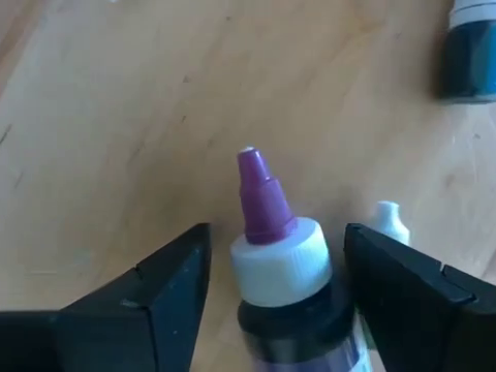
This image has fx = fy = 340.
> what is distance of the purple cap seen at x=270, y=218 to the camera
approx. 8.9 cm
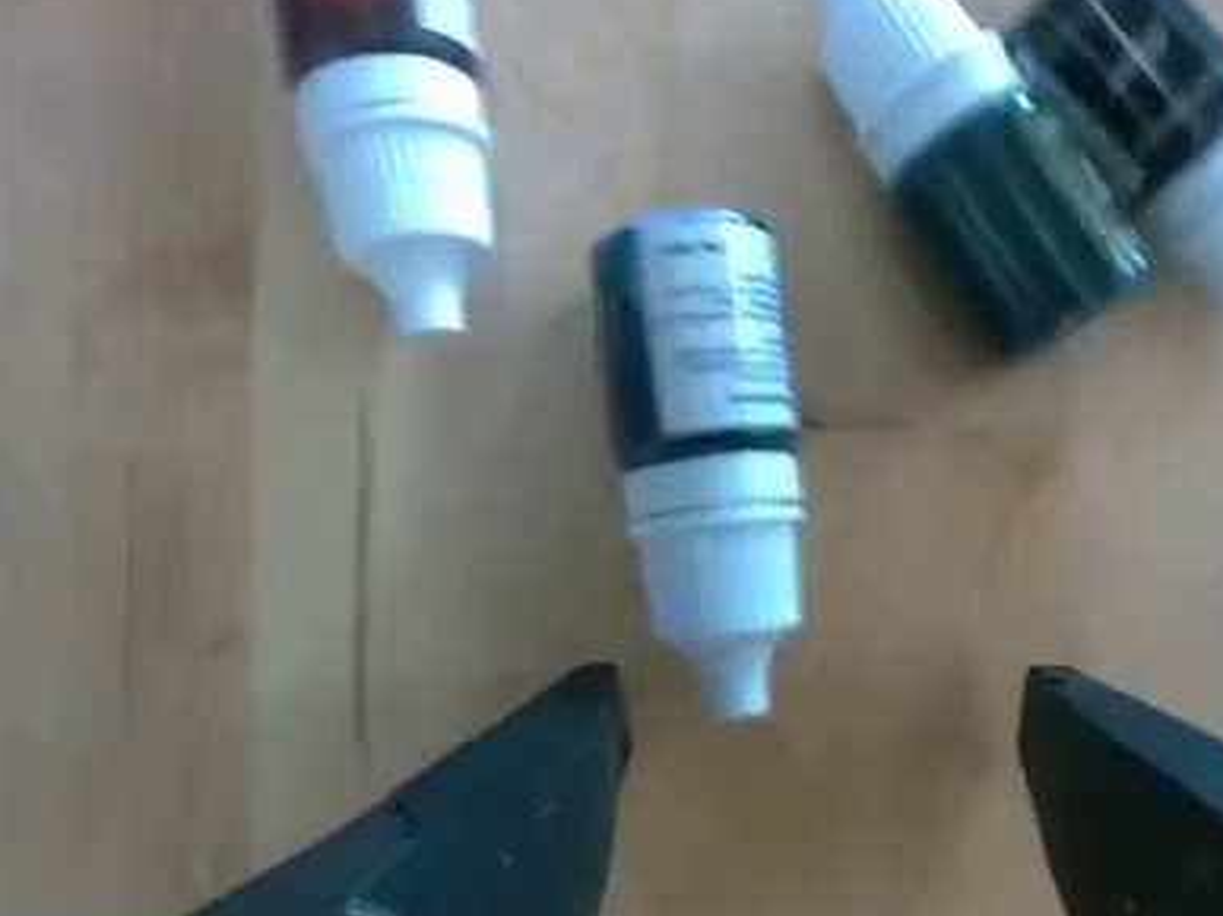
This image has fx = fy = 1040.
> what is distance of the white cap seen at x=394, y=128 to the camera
approx. 9.1 cm
